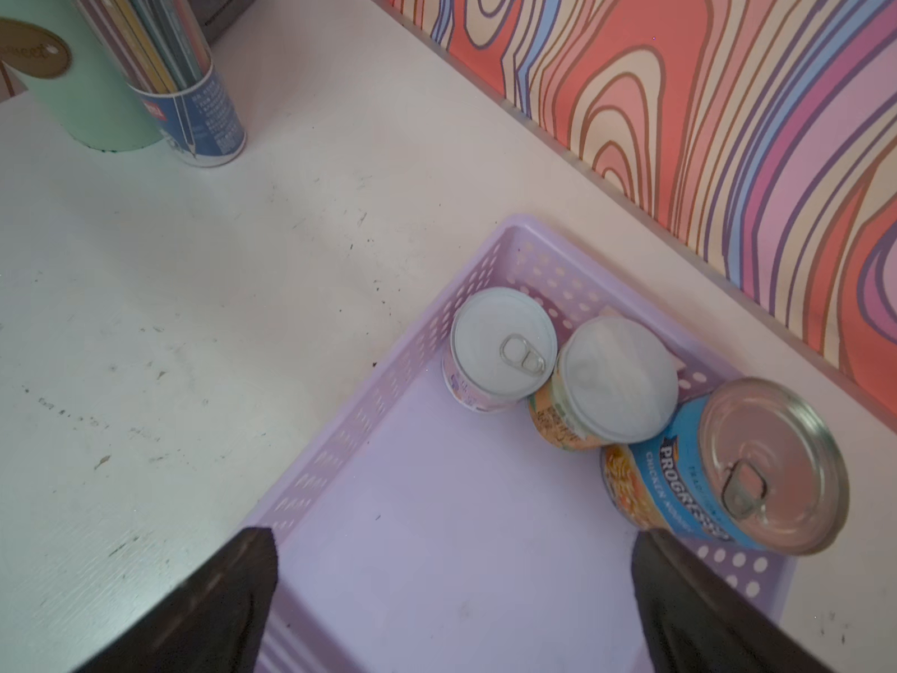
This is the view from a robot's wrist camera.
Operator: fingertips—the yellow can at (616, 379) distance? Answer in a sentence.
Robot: The straight-line distance between the gripper tips and the yellow can at (616, 379) is 0.174 m.
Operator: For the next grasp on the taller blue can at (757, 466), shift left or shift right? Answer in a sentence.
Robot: Relative to my fingers, the taller blue can at (757, 466) is on my right.
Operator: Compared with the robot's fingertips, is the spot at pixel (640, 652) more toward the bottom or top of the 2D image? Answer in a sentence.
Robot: The spot at pixel (640, 652) is nearer the bottom of the 2D image than the robot's fingertips.
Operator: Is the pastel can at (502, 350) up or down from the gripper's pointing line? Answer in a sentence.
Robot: For pointing at the pastel can at (502, 350), the required vertical shift in the gripper frame is down.
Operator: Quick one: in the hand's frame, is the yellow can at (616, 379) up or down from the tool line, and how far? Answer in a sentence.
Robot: For the arm to point straight at the yellow can at (616, 379), its up/down shift in the tool frame is 0.042 m down.
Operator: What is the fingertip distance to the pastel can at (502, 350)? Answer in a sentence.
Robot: The distance separating the pastel can at (502, 350) from the fingertips is 0.170 m.
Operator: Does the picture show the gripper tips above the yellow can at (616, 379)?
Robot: No.
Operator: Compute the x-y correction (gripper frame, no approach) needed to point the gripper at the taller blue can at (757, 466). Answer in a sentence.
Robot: The in-plane displacement from the gripper axis to the taller blue can at (757, 466) amounts to 0.161 m to the right and 0.065 m down.
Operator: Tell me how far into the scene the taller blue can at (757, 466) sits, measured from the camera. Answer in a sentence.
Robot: Looking through the camera, the taller blue can at (757, 466) is about 0.208 m away.
